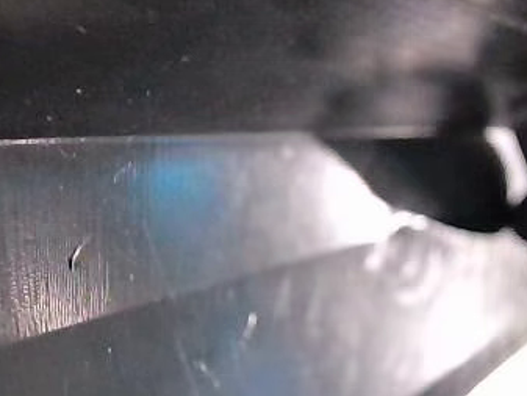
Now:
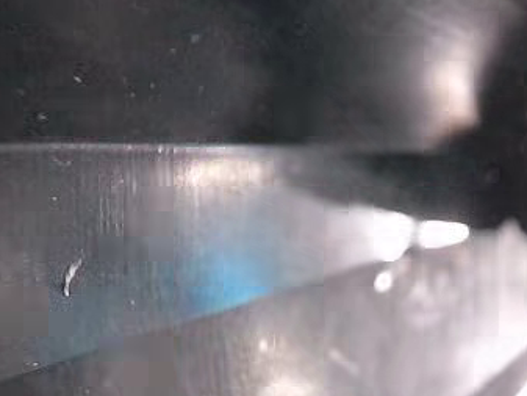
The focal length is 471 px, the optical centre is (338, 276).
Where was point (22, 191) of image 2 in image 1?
moved
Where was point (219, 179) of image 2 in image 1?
moved
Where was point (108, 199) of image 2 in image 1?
moved
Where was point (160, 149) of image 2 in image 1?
moved
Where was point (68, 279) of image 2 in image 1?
moved
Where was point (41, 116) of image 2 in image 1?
on the gripper
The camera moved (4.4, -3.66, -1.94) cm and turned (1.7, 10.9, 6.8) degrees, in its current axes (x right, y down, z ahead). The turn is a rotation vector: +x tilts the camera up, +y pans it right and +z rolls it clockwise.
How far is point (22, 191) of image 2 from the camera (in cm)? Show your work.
Same point in image 1: it moved, so can't triangulate
Estimated depth ≈ 6.4 cm
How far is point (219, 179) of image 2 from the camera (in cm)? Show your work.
Same point in image 1: it moved, so can't triangulate
Estimated depth ≈ 8.3 cm
